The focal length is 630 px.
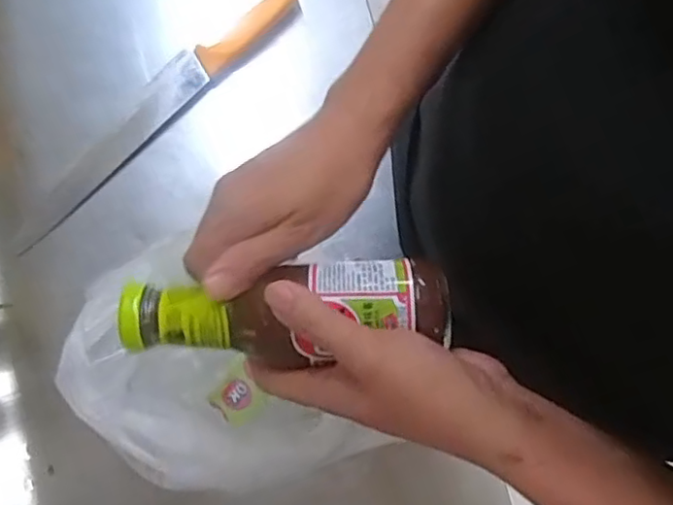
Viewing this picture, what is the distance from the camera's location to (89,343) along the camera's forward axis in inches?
19.29

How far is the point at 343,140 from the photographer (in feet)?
1.177

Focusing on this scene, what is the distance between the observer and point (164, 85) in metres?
0.651

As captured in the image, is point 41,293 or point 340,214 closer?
point 340,214

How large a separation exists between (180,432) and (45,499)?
21.0 centimetres

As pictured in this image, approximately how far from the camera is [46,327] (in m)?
0.621

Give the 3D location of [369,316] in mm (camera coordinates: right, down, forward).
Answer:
(17, 33, 344)

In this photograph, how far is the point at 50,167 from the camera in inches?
25.01

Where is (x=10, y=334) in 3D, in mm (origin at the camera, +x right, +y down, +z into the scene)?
(-323, 79, 613)

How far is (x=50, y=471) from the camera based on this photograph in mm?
597

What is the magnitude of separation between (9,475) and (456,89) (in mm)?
597

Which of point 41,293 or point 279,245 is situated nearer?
point 279,245

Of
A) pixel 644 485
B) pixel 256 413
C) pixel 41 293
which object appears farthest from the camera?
pixel 41 293

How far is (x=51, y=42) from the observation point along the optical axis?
656mm

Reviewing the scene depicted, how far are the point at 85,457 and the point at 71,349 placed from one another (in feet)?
0.626

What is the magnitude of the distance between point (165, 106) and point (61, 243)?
176 mm

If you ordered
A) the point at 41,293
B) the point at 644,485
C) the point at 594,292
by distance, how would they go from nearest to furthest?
the point at 644,485
the point at 594,292
the point at 41,293

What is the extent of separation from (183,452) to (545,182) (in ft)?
1.033

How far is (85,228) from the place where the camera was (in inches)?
24.87

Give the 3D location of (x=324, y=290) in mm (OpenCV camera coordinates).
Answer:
(-7, 20, 352)

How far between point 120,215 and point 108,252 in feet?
0.135

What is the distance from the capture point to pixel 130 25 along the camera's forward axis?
67.0 centimetres

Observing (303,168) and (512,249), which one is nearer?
(303,168)
